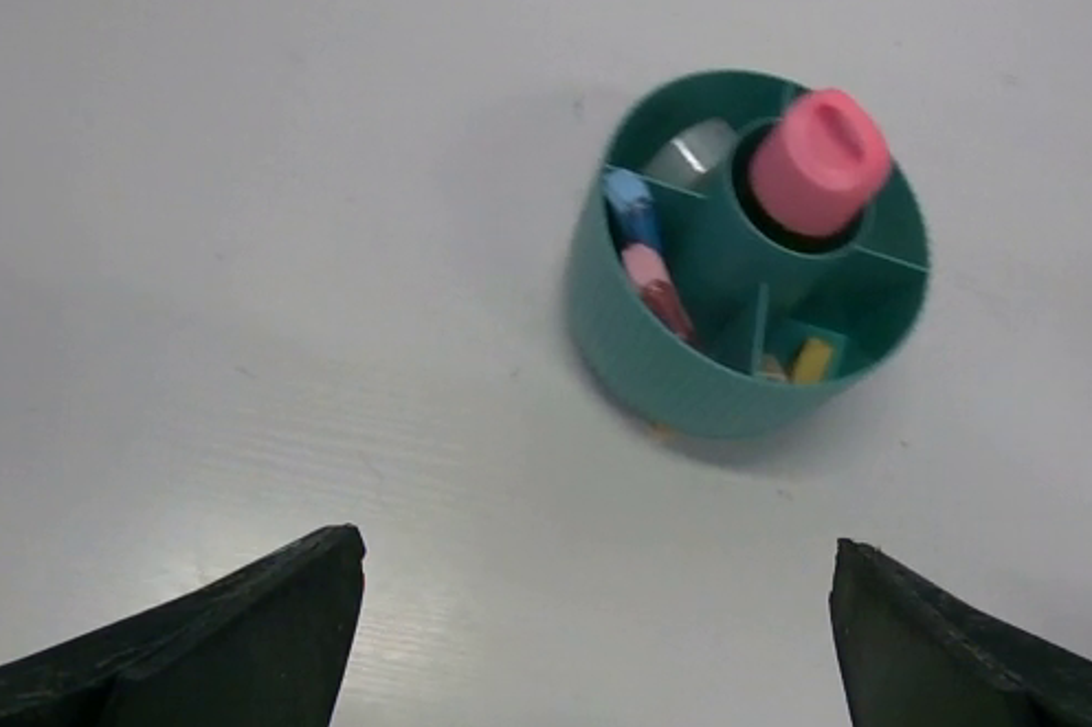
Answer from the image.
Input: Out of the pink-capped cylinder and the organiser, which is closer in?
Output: pink-capped cylinder
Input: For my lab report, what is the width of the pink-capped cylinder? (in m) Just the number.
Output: 0.048
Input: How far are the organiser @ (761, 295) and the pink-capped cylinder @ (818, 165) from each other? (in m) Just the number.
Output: 0.059
